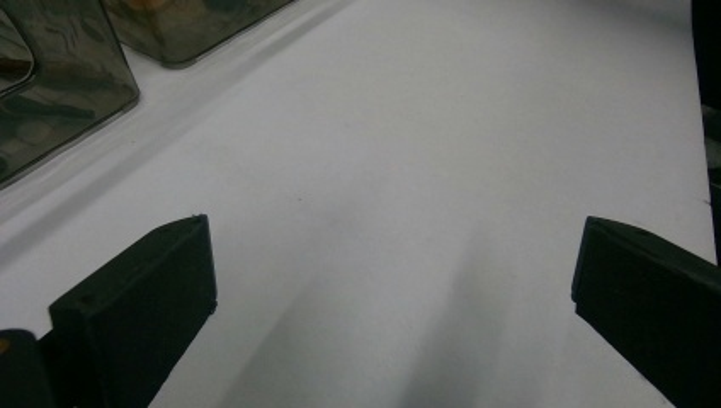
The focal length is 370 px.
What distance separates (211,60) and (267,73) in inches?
1.31

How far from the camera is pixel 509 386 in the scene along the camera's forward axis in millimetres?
116

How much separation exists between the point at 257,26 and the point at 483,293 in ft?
0.669

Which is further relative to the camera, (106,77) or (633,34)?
(633,34)

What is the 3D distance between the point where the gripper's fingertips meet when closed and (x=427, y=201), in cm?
5.1

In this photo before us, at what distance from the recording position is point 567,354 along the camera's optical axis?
0.125m

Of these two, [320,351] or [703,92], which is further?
[703,92]

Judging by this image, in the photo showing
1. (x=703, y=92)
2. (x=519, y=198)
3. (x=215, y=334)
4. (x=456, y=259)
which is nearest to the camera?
(x=215, y=334)

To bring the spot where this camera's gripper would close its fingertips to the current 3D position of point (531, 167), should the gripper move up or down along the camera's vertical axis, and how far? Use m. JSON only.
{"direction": "up", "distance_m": 0.024}

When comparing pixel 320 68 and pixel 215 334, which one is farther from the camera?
pixel 320 68

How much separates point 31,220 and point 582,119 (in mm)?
263

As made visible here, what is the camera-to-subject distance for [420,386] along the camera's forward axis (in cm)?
11.4

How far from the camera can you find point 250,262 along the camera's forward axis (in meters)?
0.133

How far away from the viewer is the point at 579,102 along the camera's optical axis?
0.711 ft

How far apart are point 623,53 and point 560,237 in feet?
0.629

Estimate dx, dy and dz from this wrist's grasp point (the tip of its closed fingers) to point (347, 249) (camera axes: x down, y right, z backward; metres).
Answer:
(0.011, -0.015, -0.028)

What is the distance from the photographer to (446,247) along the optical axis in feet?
0.478

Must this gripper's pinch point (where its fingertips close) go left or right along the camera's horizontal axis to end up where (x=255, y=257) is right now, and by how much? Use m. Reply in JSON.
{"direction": "left", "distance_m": 0.048}

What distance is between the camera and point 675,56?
0.872 feet

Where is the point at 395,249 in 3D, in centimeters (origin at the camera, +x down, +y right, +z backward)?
(1.8, 1.4, -14.3)

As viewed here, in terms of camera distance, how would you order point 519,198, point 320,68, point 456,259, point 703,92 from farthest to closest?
1. point 703,92
2. point 320,68
3. point 519,198
4. point 456,259

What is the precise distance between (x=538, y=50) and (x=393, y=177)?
165mm

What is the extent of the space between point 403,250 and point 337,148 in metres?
0.060

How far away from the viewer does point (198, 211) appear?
0.144 m

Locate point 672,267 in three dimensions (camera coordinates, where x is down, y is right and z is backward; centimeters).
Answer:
(1.1, 5.4, -6.2)

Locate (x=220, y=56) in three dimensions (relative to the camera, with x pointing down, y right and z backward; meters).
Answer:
(-0.083, -0.078, -0.207)

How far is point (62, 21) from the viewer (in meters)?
0.135
